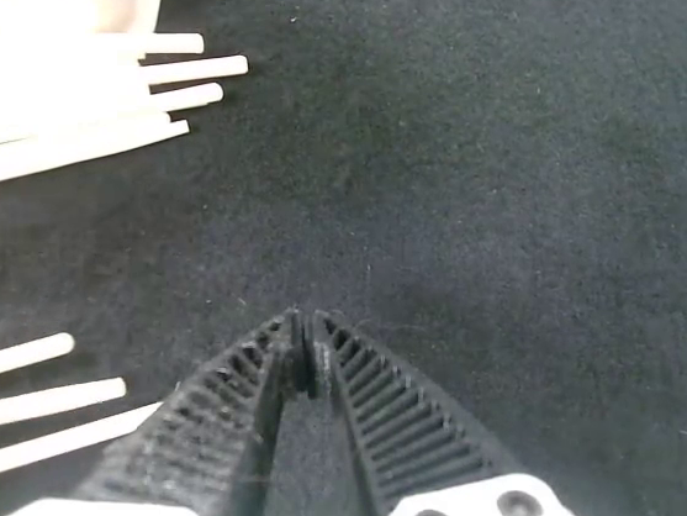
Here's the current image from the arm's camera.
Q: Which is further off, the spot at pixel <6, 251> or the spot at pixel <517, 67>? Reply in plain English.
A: The spot at pixel <517, 67>, by depth.
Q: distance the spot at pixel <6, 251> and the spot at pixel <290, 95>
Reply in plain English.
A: Close to 0.105 meters.
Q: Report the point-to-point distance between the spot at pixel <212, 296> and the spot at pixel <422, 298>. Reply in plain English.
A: It's about 0.066 meters.
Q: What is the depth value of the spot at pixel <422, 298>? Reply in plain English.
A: Approximately 0.179 meters.
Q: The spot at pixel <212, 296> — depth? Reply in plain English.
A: Around 0.175 meters.
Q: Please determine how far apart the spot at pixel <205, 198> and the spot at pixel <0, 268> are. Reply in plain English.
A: Just about 0.065 meters.
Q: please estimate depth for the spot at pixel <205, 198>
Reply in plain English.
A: It's roughly 0.185 meters from the lens.
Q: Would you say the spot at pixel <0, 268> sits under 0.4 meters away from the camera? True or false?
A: True.
